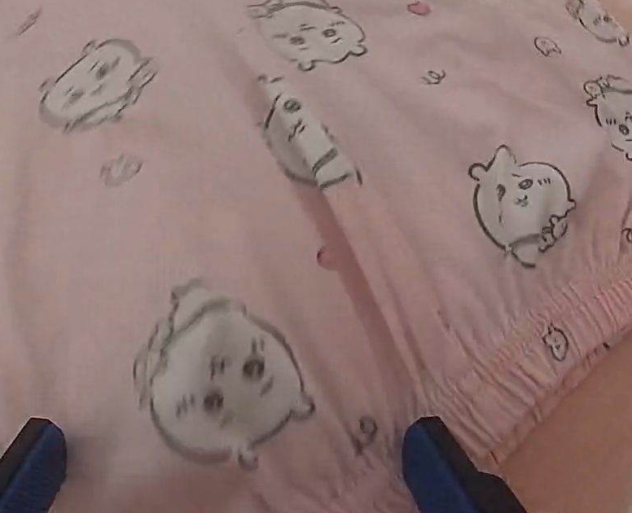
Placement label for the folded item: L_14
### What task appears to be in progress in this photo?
The gripper appears to be positioned over a piece of fabric, possibly in order to grasp or handle it.

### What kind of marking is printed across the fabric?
Outlined cartoon animal-like characters

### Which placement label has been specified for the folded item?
The specified placement label is L_14.

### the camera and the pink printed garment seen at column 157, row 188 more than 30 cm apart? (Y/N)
N.

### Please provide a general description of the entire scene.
A pink piece of fabric with cartoon character prints and a gathered edge fills most of the view. Two dark blue and black gripper tips are visible along the bottom, and a plain tan surface appears in the lower right corner.

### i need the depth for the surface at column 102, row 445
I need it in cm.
I'd estimate 11.1 cm.

